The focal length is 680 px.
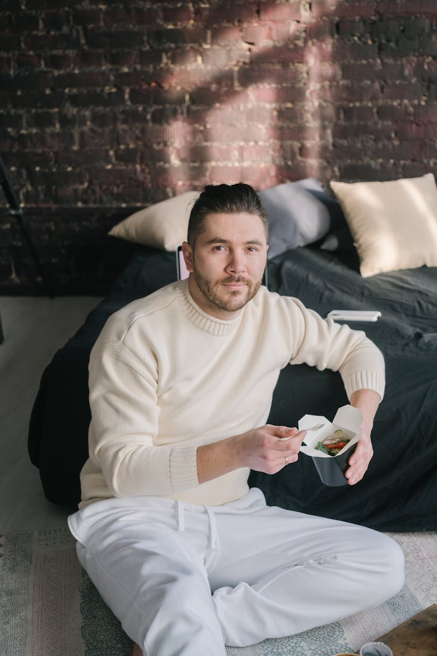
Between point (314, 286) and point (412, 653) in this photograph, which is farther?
point (314, 286)

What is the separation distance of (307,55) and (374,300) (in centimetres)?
188

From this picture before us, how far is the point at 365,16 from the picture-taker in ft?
12.6

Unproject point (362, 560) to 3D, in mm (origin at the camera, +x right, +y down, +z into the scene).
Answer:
(348, 561, 1645)

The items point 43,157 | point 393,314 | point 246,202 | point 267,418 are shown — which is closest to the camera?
point 246,202

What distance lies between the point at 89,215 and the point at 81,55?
950 millimetres

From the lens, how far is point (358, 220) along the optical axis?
3.33 metres

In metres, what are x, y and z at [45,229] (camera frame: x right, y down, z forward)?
(-1.12, -0.64, 4.41)

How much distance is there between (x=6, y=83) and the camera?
13.5 feet

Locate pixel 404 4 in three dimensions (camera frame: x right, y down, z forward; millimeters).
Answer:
(1031, -1791, 3781)

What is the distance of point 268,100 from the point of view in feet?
13.2

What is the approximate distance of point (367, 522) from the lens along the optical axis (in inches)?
82.1

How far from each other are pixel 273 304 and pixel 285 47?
262cm

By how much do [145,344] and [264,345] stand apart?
1.09 feet

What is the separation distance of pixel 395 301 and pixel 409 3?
2026mm

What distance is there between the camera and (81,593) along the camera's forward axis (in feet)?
6.15

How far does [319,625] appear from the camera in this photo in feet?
5.46

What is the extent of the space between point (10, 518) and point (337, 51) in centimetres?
309

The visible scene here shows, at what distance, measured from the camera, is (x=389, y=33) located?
3.84 meters

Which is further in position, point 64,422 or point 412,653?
point 64,422

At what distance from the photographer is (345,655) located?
4.32 ft

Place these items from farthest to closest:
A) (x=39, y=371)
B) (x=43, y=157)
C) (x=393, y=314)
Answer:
(x=43, y=157) > (x=39, y=371) > (x=393, y=314)

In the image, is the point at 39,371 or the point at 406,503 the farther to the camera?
the point at 39,371
